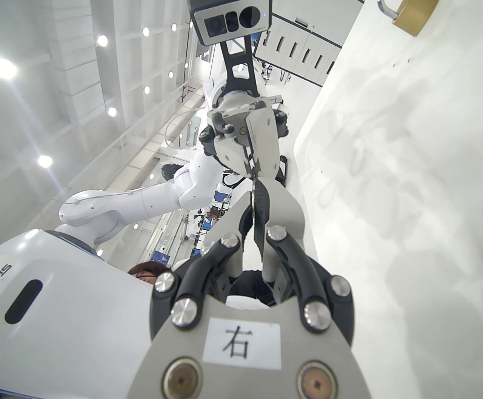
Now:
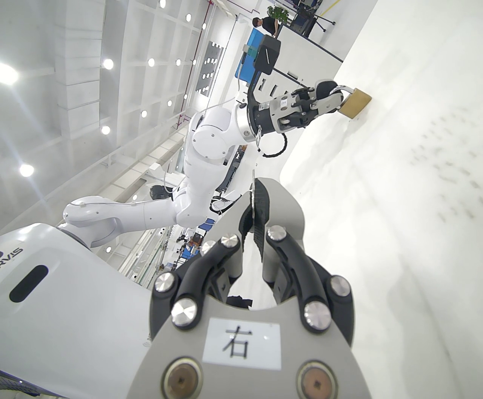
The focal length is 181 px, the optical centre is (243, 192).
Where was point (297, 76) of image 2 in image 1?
[306, 23]
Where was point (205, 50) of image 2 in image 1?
hidden
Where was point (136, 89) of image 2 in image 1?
[135, 63]
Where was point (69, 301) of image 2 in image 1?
[68, 313]
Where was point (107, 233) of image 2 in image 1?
[111, 226]
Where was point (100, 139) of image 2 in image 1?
[109, 122]
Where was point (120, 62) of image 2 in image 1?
[114, 37]
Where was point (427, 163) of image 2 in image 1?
out of view
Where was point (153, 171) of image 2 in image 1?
[165, 149]
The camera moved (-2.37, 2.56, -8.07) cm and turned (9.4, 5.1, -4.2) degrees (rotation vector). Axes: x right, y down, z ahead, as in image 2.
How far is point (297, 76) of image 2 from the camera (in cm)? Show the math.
In image 1: (306, 23)
Lens distortion: too large to triangulate
Estimated depth ≈ 181.5 cm
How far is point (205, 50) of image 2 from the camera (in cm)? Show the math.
In image 1: hidden, so can't triangulate
Estimated depth ≈ 543.4 cm
